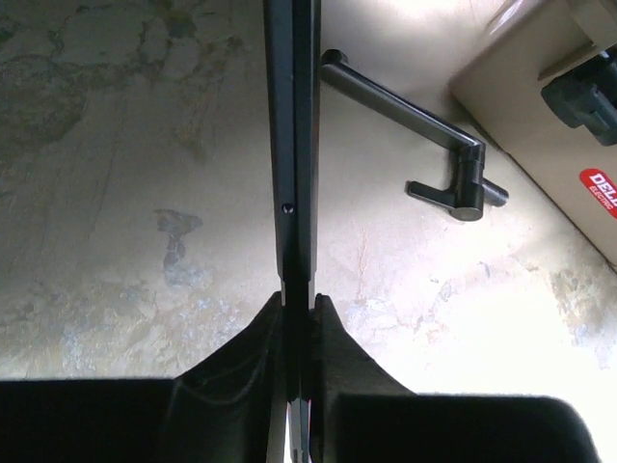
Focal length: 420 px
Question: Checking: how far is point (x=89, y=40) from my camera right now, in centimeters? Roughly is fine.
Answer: Estimated at 30 cm.

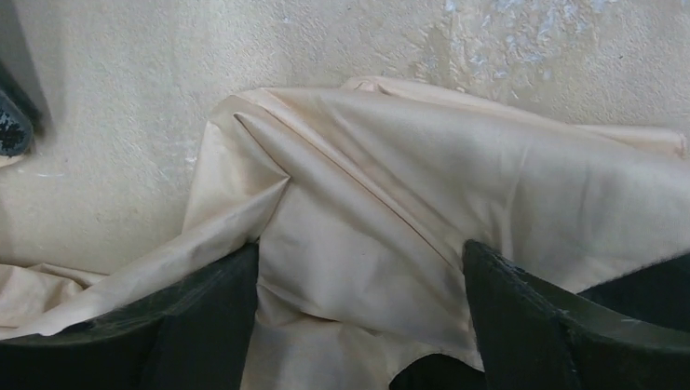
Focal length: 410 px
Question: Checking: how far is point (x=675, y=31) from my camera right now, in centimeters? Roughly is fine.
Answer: Estimated at 13 cm.

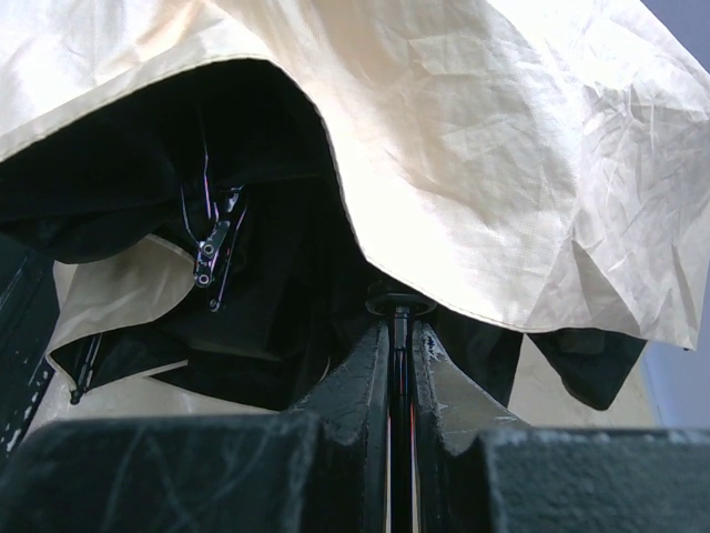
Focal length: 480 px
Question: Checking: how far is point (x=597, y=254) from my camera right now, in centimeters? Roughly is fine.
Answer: Estimated at 14 cm.

